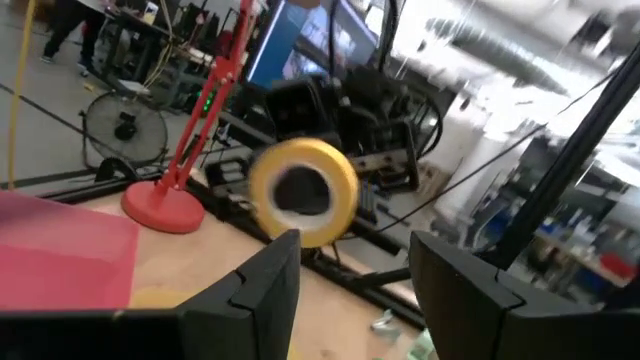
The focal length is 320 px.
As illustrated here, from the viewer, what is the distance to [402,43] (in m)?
4.622

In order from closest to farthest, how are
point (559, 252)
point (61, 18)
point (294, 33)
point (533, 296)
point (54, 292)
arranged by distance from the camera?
point (533, 296)
point (54, 292)
point (294, 33)
point (61, 18)
point (559, 252)

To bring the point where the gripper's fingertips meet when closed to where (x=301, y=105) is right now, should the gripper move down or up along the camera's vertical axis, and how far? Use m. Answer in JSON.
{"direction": "up", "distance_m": 0.085}

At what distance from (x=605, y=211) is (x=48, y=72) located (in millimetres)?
7217

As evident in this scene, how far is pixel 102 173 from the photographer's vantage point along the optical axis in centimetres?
63.8

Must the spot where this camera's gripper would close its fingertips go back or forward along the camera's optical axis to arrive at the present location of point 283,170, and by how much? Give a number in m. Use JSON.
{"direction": "forward", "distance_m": 0.077}

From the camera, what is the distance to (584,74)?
3.738m

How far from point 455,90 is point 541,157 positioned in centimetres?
147.2

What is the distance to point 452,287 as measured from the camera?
7.6 centimetres

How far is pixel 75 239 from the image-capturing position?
1.359ft

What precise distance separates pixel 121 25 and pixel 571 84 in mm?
5391

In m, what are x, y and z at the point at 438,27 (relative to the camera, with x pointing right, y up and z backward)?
(1.546, 2.079, -4.289)

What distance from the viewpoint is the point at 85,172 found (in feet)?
7.462

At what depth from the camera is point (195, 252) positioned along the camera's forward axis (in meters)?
0.561

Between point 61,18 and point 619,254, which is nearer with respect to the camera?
point 61,18

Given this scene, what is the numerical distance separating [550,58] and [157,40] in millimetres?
4730

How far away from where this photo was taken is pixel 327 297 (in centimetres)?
64.0

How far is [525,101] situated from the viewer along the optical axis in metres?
4.515

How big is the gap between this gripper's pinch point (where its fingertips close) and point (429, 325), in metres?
0.035

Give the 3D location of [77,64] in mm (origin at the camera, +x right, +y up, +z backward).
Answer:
(-3220, 1564, -4213)

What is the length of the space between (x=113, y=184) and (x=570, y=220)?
5.801 m

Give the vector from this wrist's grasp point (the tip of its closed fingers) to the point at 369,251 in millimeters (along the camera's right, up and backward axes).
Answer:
(133, -188, -878)

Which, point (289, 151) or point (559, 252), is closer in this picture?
point (289, 151)

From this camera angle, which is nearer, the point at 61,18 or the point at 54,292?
the point at 54,292

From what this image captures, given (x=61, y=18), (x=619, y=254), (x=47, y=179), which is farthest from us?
(x=619, y=254)

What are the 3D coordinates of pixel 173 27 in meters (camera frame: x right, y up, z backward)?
(-1.829, 1.916, -3.946)

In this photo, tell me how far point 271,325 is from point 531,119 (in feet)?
17.880
